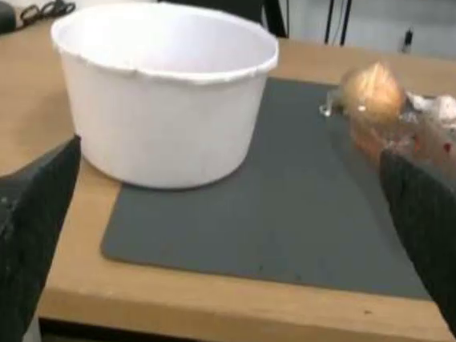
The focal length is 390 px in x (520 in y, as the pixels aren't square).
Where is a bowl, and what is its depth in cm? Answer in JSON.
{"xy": [167, 93], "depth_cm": 32.7}
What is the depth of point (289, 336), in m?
0.283
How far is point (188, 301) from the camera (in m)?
0.284
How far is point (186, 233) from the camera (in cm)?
32.9
